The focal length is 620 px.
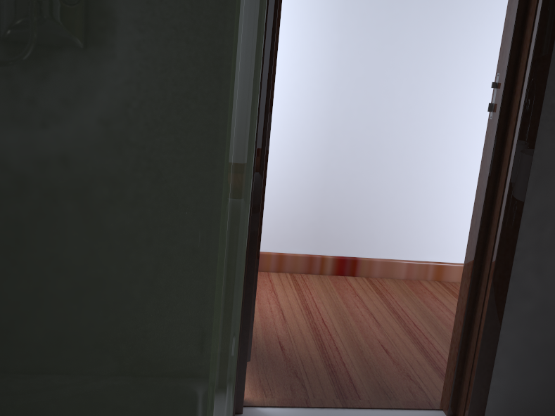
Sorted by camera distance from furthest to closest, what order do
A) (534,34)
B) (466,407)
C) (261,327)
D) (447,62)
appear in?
(447,62), (261,327), (466,407), (534,34)

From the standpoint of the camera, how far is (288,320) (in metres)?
2.77

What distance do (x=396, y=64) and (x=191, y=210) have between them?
2555 millimetres

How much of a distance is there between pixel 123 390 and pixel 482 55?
114 inches

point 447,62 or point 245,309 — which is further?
point 447,62

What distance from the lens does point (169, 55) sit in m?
0.92

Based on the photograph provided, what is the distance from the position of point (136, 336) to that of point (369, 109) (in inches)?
99.8

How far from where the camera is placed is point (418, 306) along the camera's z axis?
10.2ft

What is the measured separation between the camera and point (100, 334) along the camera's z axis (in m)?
1.00

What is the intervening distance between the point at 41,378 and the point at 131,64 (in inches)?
20.3

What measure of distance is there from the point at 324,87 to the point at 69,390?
251 centimetres

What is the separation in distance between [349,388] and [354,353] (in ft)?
1.03

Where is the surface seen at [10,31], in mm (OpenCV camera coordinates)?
(-371, -246, 896)

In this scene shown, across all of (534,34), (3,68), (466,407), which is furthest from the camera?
(466,407)

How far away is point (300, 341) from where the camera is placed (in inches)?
100

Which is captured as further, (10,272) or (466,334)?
(466,334)

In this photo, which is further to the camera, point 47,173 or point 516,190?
point 516,190

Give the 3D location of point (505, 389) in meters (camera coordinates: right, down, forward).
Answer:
(0.73, 0.59, 1.96)

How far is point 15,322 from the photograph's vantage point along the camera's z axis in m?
0.98

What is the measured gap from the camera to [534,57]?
1.74m

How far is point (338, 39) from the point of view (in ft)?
10.6

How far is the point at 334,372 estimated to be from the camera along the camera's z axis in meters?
2.30

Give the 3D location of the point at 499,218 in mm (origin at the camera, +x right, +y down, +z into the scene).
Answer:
(669, 31, 1859)
